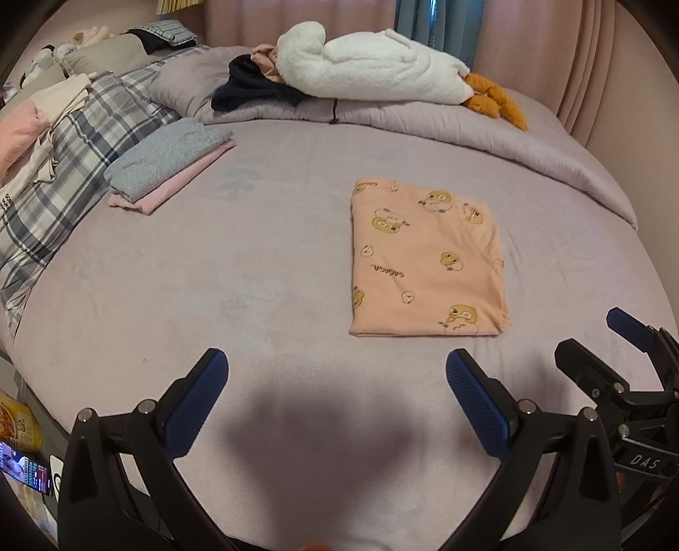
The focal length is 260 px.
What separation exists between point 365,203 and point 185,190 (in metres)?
0.331

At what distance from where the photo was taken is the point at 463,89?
54.2 cm

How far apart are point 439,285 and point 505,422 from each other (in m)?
0.217

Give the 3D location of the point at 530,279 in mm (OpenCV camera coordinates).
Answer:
(270, 2, 301)

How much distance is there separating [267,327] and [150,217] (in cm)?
31.6

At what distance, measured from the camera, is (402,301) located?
259 mm

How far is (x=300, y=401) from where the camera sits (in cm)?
20.9

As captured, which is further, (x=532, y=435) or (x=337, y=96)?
(x=337, y=96)

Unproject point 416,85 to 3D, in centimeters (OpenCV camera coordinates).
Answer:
(18.0, -46.0, 47.6)

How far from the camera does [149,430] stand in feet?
0.172

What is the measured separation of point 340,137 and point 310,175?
182 millimetres

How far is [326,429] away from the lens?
194mm

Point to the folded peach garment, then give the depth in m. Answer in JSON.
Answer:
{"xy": [426, 258], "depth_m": 0.281}

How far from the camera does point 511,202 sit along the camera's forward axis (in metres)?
0.413

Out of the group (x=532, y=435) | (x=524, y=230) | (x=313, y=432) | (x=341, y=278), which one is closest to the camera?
(x=532, y=435)

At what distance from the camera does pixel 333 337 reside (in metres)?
0.248

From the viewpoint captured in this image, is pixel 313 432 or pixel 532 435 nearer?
pixel 532 435

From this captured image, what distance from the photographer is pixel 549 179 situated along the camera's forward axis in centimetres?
51.0
